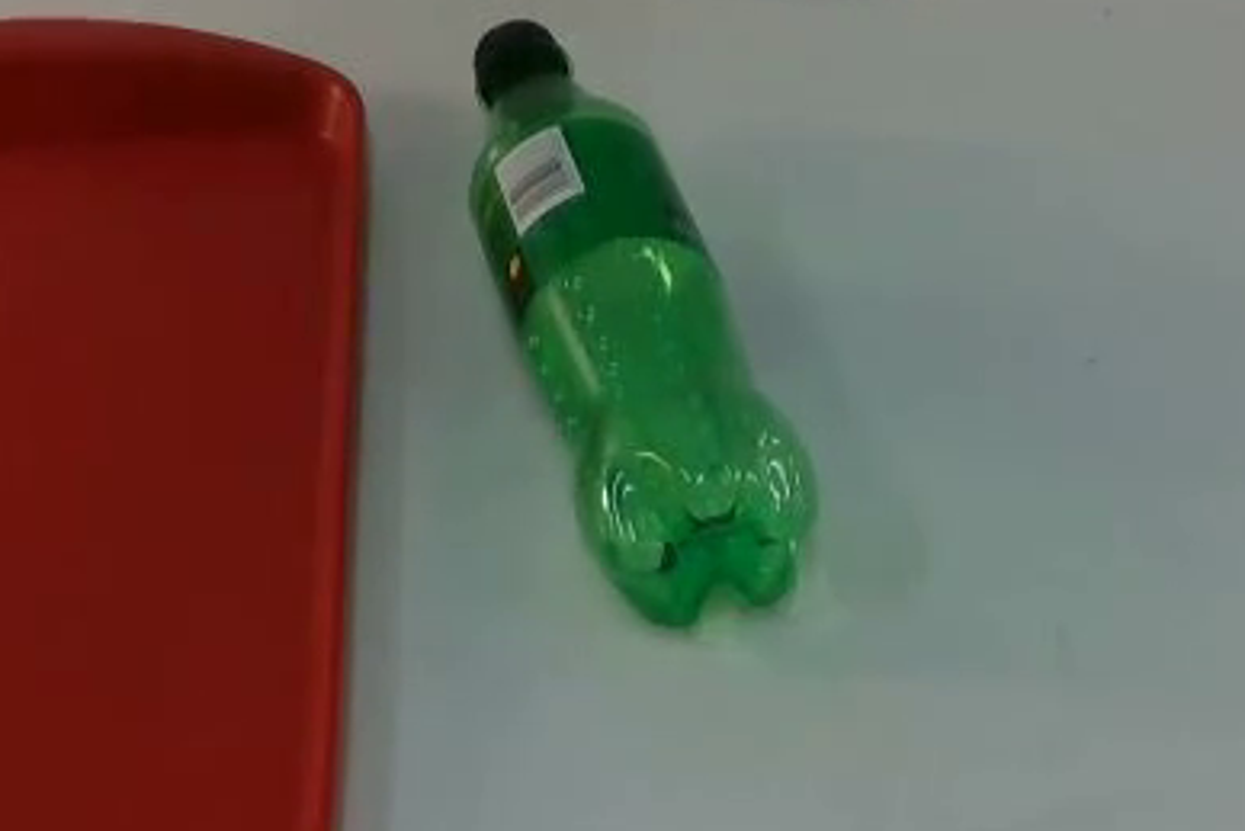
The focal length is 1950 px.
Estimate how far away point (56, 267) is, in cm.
62.6
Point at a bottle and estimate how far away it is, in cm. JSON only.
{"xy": [691, 470], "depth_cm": 48.6}
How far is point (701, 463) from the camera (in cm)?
48.8
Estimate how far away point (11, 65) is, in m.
0.659
